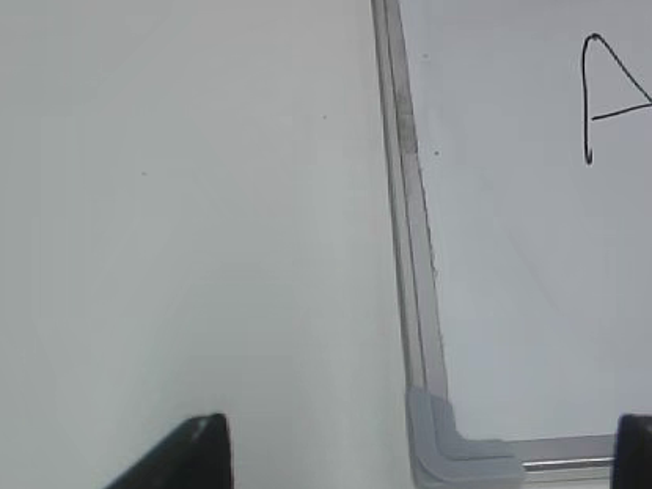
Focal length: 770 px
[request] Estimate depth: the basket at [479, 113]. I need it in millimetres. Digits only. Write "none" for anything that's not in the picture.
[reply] none
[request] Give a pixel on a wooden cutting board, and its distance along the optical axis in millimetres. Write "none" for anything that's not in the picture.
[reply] none
[request] How far is the spot at pixel [407, 202] from where the picture was taken, in millimetres? Digits only.
[reply] 470
[request] Find out if the board at [566, 261] is farther than 200 millimeters from the camera
Write "none" for anything that's not in the picture.
[reply] Yes.
